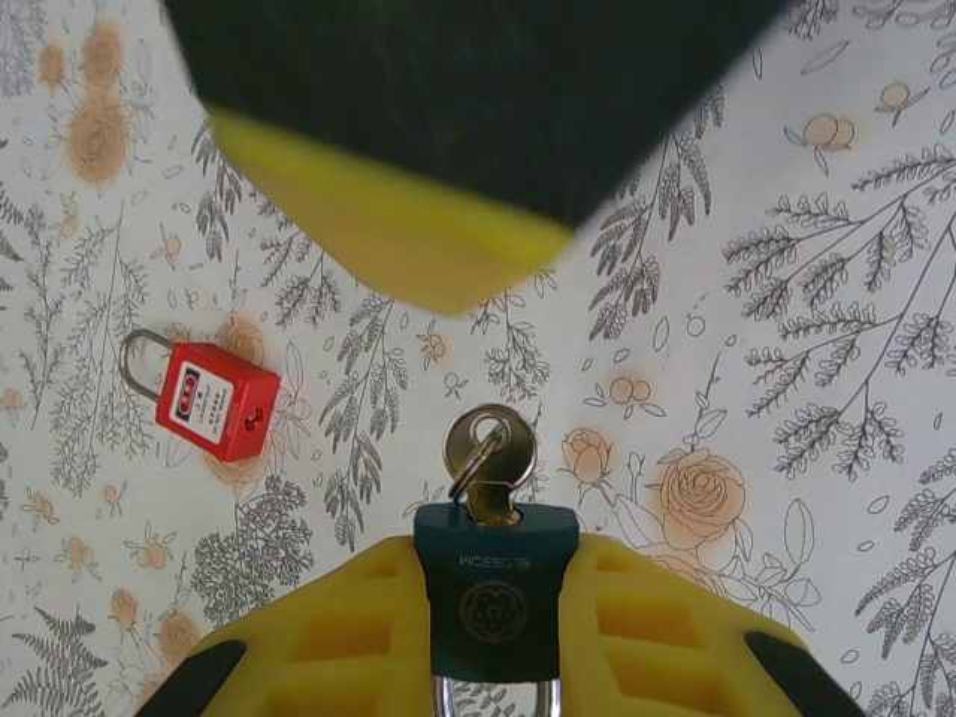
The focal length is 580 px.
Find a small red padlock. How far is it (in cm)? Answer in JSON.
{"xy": [214, 402], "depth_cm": 24.2}
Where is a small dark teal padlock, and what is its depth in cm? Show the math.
Position in the image: (493, 553)
Edges: (420, 561), (570, 559)
Size in the image = sqrt((570 - 420)^2 + (561 - 559)^2) = 150 px
Real size: about 2.2 cm
Depth = focal length * real size / size in the image = 580 * 2.2 / 150 = 8.5 cm
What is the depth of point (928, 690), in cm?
16.8
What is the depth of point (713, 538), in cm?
18.9
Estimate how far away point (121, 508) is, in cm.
29.3
